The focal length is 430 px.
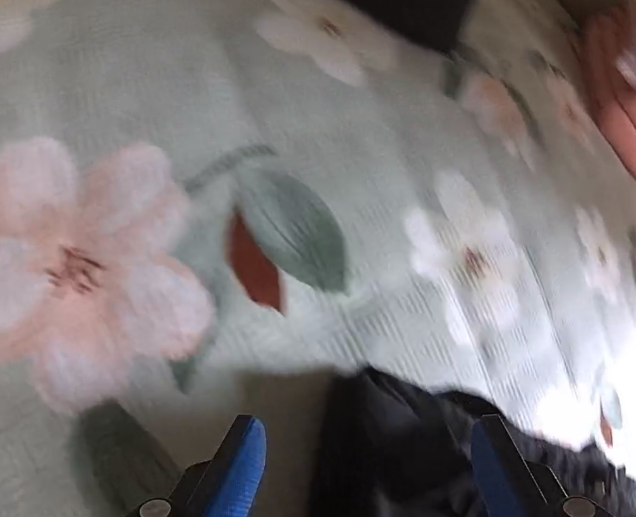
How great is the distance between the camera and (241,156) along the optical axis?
14.04 inches

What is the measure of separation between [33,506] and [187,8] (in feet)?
1.465

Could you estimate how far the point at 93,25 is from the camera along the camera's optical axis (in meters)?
0.326

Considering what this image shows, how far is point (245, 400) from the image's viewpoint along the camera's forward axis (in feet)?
1.002

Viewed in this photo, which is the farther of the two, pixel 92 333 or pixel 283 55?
pixel 283 55

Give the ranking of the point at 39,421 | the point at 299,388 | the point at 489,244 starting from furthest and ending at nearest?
the point at 489,244
the point at 299,388
the point at 39,421

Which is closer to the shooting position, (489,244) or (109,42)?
(109,42)

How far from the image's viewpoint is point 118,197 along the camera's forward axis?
0.300 m

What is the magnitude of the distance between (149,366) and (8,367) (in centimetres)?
10.5

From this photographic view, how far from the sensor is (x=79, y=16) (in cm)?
32.2

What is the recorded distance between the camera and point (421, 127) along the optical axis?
48.6 cm

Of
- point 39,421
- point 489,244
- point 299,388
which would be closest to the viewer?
point 39,421

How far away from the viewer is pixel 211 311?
30.9 centimetres

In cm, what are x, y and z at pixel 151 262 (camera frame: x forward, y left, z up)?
(29.9, 12.0, 0.0)

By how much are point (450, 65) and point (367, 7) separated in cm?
14.9

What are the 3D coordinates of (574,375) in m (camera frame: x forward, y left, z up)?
(0.541, -0.373, -0.166)

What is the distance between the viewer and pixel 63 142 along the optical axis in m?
0.289

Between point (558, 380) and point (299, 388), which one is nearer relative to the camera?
point (299, 388)

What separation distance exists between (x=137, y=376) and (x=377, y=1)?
50.7 centimetres

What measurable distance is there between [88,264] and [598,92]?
1.167 metres

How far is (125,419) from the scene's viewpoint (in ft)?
0.862

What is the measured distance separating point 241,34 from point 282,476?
0.409 m

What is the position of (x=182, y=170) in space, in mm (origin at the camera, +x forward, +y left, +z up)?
(329, 107, 71)
